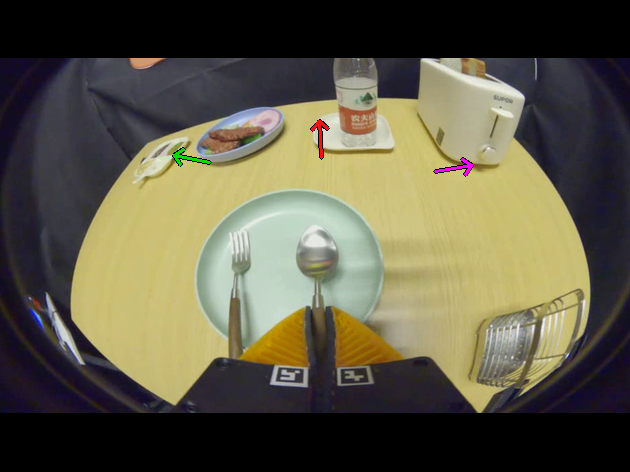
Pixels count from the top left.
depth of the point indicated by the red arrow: 39.7 centimeters.
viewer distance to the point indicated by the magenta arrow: 28.2 centimeters.
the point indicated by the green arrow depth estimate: 43.5 centimeters.
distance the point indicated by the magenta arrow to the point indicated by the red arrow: 32.3 centimeters.
